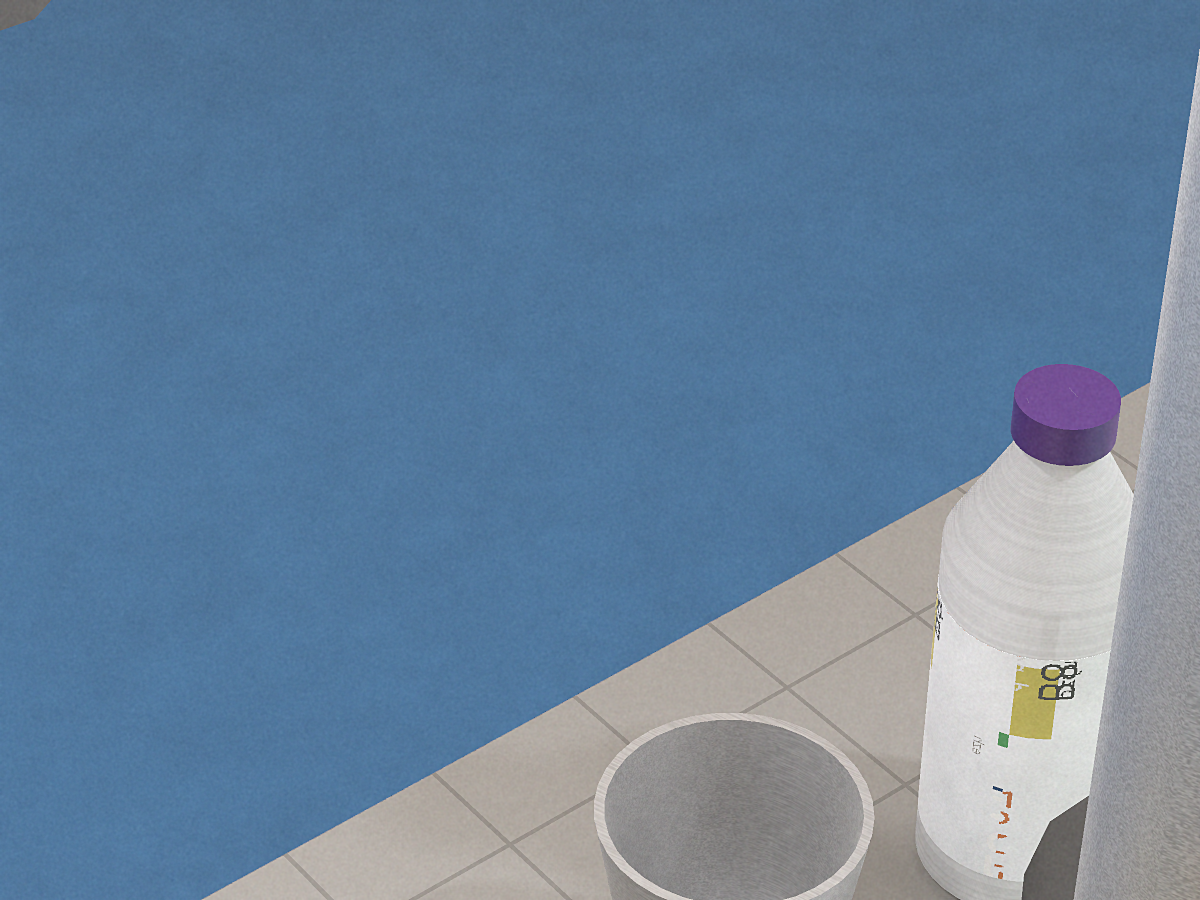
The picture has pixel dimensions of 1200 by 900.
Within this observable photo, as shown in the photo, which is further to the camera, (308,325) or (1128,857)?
(308,325)

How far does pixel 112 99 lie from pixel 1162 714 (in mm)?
1917

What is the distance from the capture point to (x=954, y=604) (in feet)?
3.209

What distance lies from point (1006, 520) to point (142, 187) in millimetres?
1547

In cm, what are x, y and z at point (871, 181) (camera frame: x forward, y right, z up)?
(243.4, 19.7, 19.5)

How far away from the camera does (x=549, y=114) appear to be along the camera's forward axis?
2.500 metres

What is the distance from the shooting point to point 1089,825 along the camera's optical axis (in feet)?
2.402

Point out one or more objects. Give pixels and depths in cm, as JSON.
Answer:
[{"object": "bottle", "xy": [1023, 636], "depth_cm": 96.4}]

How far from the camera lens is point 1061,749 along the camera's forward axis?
3.251ft

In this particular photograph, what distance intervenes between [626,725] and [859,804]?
147 millimetres

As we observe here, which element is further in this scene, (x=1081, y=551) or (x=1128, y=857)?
(x=1081, y=551)

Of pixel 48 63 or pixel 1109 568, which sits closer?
pixel 1109 568

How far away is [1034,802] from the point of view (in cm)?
100.4

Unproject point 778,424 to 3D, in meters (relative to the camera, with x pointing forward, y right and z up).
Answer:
(2.216, 0.118, 0.017)

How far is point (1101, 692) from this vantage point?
0.981 meters

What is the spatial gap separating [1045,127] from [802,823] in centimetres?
155.1

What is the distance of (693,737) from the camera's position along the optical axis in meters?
0.996

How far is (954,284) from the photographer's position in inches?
92.03
